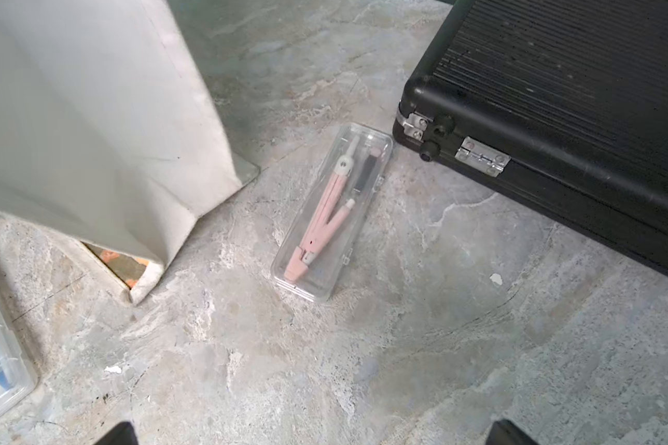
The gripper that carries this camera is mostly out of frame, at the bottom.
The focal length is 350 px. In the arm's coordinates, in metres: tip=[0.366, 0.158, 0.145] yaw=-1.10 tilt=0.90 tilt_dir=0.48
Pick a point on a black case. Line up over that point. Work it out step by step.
Black case: at (607, 99)
Where the gripper would land: (307, 429)
Error right in the image ≈ 0.203 m
Error up in the image ≈ 0.193 m
Image right, in the arm's axes = (cos(yaw), sin(yaw)) = (cos(-1.10), sin(-1.10)) = (0.454, -0.891)
Image up, in the arm's axes = (-sin(yaw), cos(yaw)) = (0.891, 0.454)
Move = error right × image right + error up × image up = 0.203 × (0.454, -0.891) + 0.193 × (0.891, 0.454) = (0.264, -0.093) m
New position = tip + move = (0.366, 0.158) + (0.264, -0.093) = (0.630, 0.065) m
Distance to move = √(0.264² + (-0.093)²) = 0.280 m
Lined up to begin with (within 0.02 m)? 0.280 ≥ 0.02, so no
